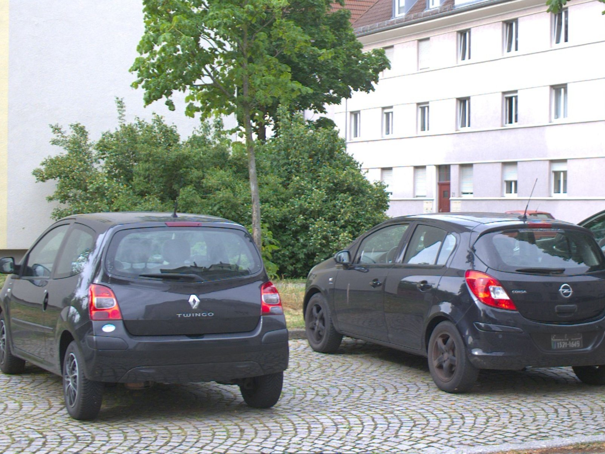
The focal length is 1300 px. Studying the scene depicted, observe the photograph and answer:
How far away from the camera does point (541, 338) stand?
10.4 meters

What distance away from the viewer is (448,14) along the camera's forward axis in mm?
59038

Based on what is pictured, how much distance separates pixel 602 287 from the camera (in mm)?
10945

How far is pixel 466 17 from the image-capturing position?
58.4 metres

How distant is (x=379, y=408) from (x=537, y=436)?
148 cm

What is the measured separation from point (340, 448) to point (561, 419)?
6.96ft

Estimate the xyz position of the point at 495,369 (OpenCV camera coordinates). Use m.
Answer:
(1.56, 1.14, 10.49)

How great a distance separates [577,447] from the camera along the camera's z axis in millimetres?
8970

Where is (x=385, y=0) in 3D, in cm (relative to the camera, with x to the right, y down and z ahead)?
(503, -1365, 7877)

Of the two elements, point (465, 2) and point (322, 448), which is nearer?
point (322, 448)

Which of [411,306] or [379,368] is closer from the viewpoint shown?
[411,306]

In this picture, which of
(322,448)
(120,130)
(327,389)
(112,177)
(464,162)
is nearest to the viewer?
(322,448)

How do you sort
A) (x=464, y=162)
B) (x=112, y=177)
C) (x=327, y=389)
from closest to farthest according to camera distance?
1. (x=327, y=389)
2. (x=112, y=177)
3. (x=464, y=162)

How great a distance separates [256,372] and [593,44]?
43661mm

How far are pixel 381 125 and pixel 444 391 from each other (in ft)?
182

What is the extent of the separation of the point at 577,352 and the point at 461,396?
1014mm

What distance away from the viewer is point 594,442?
9.18 m

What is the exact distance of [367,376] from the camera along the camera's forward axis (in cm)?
1186

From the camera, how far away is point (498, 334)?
33.9ft

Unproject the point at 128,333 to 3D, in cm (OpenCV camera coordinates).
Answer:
(-122, 74, 907)

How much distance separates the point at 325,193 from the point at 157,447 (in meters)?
15.5

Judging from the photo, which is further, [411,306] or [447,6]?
[447,6]

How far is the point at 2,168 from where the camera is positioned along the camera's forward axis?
24.5 m
